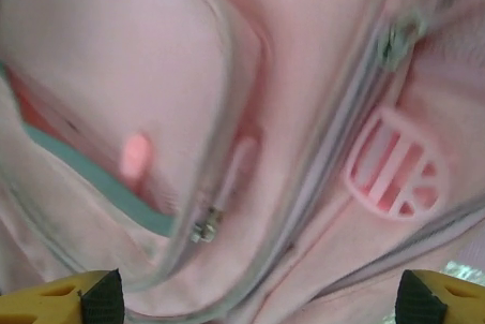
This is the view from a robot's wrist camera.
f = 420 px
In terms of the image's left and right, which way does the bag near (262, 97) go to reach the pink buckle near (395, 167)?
right

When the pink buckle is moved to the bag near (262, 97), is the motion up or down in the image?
up

